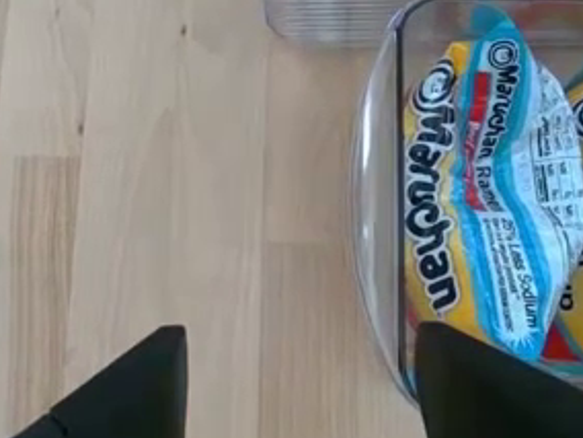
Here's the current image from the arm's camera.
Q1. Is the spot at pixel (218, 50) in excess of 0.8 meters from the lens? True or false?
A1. false

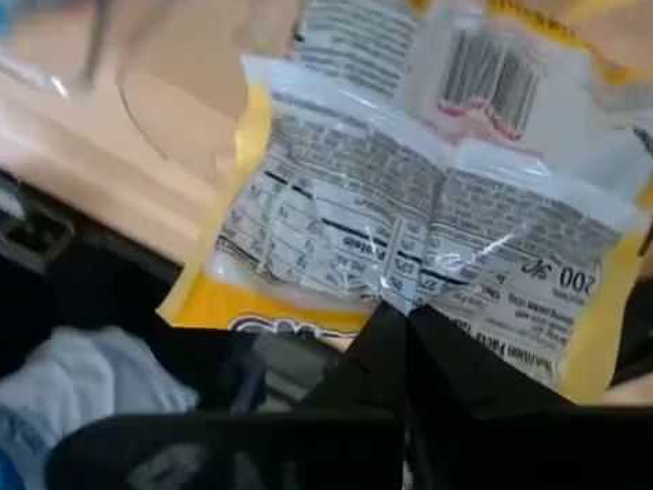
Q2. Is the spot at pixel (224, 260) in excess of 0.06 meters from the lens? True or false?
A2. true

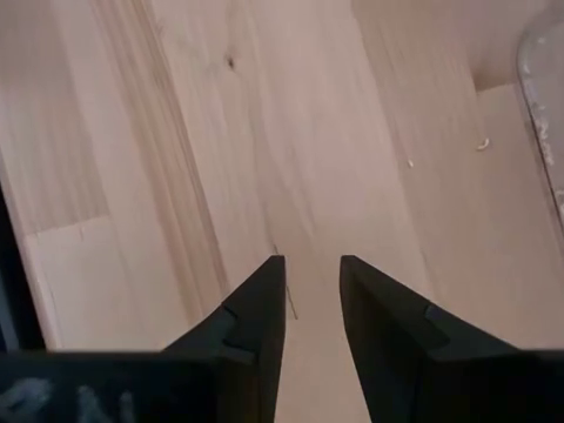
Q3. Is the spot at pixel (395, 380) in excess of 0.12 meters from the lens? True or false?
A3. false

